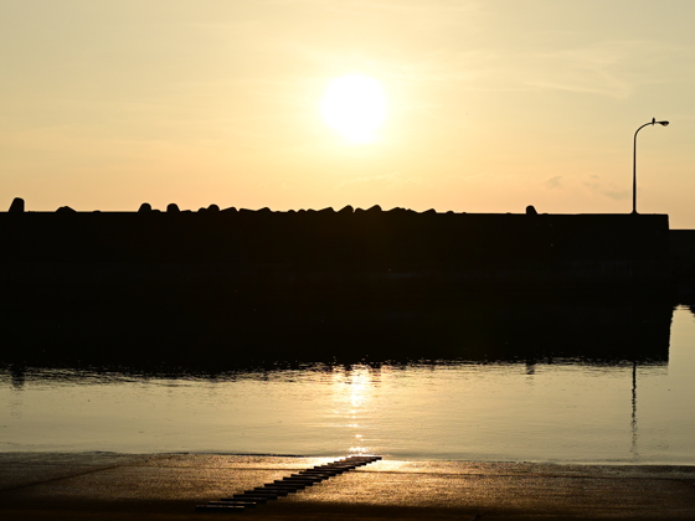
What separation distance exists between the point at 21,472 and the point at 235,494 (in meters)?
3.50

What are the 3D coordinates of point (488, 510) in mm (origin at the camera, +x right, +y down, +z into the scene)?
(1486, 2635, 11819)

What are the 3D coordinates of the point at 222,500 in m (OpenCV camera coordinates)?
(-1.38, 2.66, 12.59)

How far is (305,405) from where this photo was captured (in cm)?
2829

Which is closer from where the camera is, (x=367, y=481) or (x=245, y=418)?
(x=367, y=481)

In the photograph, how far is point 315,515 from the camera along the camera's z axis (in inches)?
458

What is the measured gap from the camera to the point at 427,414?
2661 centimetres

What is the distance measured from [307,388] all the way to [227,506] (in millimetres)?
19464

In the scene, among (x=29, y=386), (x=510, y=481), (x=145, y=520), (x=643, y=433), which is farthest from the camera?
(x=29, y=386)

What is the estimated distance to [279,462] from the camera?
16.7 meters

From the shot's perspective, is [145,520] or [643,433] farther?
[643,433]

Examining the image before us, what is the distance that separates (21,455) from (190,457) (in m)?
2.79

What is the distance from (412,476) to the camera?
14.5 m

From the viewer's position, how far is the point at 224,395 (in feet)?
99.0

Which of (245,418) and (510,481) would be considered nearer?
(510,481)

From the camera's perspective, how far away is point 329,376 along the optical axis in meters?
34.5

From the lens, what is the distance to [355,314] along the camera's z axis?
61656 millimetres

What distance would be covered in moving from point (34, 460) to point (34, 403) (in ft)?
40.3

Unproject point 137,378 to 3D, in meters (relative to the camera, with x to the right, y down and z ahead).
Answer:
(-6.23, 3.52, 33.79)

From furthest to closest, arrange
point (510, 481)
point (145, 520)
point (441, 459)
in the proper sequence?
1. point (441, 459)
2. point (510, 481)
3. point (145, 520)

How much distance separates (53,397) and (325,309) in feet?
120

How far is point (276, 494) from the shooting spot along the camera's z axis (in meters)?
13.0

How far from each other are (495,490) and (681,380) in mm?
22021
